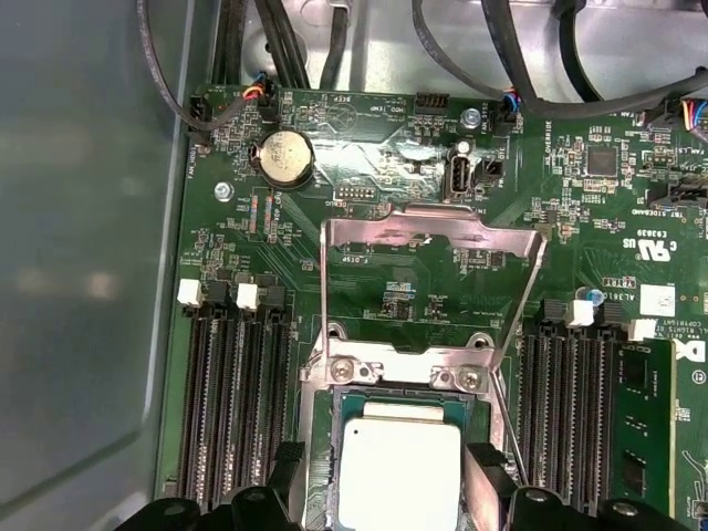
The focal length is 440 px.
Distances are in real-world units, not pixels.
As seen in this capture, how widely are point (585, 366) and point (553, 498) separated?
73 millimetres

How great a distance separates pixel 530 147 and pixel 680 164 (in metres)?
0.06

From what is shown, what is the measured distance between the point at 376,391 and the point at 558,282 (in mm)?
80

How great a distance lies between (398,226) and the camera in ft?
0.38

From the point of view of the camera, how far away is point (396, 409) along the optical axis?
15.6 centimetres

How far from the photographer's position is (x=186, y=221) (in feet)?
0.56

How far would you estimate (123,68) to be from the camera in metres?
0.13

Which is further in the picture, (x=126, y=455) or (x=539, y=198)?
(x=539, y=198)

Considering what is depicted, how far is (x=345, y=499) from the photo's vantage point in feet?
0.50

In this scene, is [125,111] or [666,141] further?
[666,141]

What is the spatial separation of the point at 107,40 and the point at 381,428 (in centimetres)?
14.8

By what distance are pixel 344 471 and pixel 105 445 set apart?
7.8 centimetres

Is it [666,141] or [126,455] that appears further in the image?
[666,141]

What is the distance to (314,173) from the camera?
17.1 centimetres

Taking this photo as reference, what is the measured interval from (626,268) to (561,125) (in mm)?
61

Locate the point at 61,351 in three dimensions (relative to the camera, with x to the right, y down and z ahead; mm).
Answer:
(-75, 20, 112)

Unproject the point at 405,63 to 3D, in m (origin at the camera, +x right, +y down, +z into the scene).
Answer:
(0.023, -0.090, 0.188)

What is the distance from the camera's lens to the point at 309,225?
0.554 feet

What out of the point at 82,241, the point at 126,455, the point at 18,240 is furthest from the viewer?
the point at 126,455

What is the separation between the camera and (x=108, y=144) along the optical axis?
12.6cm

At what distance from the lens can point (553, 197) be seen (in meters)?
0.17

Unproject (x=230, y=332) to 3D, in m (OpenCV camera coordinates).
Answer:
(-0.045, 0.022, 0.162)

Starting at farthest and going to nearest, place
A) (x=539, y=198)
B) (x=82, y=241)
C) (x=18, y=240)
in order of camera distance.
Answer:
(x=539, y=198) → (x=82, y=241) → (x=18, y=240)
